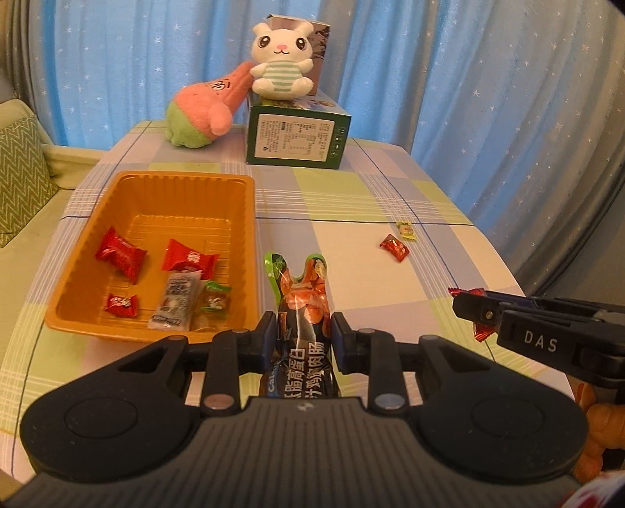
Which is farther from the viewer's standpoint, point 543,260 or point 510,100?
point 543,260

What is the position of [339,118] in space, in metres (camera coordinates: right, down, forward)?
(0.070, -0.259, 0.547)

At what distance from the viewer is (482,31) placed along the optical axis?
0.59 metres

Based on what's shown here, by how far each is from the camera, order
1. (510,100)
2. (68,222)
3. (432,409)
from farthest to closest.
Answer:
1. (510,100)
2. (68,222)
3. (432,409)

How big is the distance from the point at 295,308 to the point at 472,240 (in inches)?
20.64

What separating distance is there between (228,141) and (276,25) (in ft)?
0.97

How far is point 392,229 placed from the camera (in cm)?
50.3

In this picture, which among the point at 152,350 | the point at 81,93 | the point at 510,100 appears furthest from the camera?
the point at 81,93

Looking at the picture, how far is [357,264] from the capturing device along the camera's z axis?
42.4 cm

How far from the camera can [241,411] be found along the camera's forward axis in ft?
0.19

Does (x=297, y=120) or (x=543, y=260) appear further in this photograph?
(x=543, y=260)

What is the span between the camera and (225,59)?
2.521 feet

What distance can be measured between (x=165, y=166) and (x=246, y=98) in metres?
0.25

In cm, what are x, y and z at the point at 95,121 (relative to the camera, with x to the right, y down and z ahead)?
(-89.1, -53.3, 91.5)

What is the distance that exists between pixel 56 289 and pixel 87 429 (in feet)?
0.87

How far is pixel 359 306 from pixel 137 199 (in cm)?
36.0

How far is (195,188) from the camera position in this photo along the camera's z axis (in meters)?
0.40

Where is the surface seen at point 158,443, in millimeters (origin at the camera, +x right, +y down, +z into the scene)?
(-29, 39, 43)

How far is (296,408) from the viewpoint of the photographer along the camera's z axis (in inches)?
2.29

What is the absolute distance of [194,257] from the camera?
0.33m

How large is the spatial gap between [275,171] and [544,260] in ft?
4.42

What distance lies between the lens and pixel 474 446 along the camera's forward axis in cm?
4.0

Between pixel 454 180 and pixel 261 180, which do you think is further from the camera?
pixel 454 180
